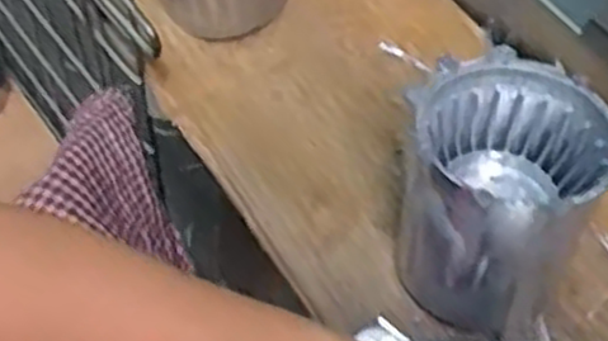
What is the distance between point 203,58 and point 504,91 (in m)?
0.194

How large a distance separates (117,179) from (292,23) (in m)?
0.170

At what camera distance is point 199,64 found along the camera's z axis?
1.876ft

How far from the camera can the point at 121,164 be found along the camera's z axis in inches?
20.68

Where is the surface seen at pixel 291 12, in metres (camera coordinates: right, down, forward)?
(-0.009, -0.107, 0.603)

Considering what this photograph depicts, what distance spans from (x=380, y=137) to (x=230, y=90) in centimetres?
9.9

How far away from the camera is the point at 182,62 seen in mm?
567

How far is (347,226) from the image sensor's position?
0.527 metres

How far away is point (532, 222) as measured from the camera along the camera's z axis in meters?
0.423

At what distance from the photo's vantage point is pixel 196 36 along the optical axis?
57.5 centimetres

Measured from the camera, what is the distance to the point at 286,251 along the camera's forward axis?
1.710 feet

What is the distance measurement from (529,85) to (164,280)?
0.218 m

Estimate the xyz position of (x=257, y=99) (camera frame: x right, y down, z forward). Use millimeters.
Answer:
(-30, -46, 573)

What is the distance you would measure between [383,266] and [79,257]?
0.212 m

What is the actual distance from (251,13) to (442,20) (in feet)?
0.431

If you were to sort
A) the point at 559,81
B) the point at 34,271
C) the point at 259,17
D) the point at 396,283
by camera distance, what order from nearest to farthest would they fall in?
the point at 34,271
the point at 559,81
the point at 396,283
the point at 259,17

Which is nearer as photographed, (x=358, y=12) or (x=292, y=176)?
(x=292, y=176)

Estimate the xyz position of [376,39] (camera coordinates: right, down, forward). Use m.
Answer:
(0.047, -0.088, 0.606)

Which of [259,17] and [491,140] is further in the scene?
[259,17]

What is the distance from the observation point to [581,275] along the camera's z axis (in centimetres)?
52.4

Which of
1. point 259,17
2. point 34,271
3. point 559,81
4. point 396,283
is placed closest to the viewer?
point 34,271

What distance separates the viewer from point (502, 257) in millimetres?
443

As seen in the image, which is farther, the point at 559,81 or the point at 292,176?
the point at 292,176
